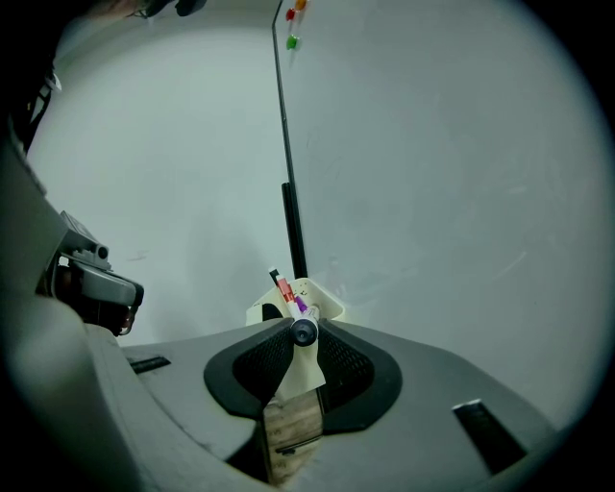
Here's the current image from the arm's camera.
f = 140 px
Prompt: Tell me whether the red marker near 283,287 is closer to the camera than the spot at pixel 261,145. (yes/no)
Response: Yes.

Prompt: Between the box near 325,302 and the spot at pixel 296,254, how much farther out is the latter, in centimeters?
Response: That's about 7.0 cm.

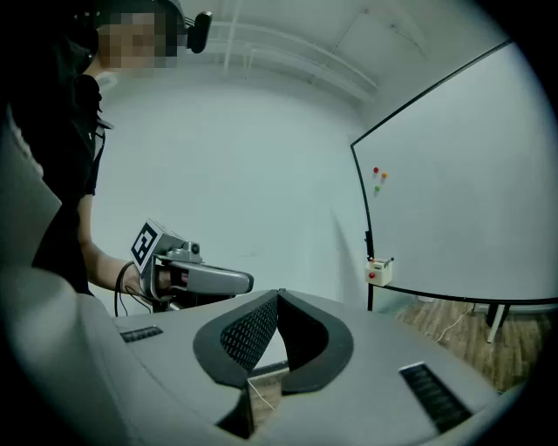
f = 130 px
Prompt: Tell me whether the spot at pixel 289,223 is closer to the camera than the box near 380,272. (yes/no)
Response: No.

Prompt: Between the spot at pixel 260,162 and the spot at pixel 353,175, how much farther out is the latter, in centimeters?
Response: That's about 37.8 cm.

